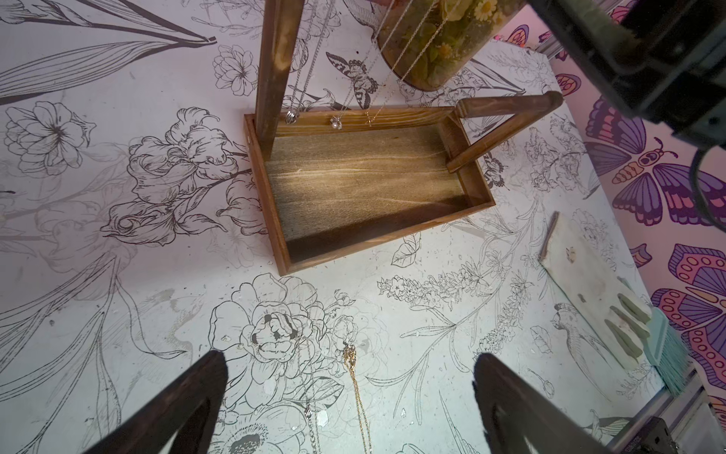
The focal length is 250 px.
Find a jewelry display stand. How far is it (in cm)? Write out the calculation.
Position in the image: (359, 185)
Endpoints: (244, 120), (486, 208)
Apparent size = sqrt((486 - 244)^2 + (208 - 120)^2) = 258 px
Real size ≈ 31.0 cm
Distance = focal length * real size / apparent size = 250 * 31.0 / 258 = 30.0 cm
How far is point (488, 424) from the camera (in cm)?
9.3
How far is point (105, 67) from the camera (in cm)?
24.4
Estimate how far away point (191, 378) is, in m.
0.077
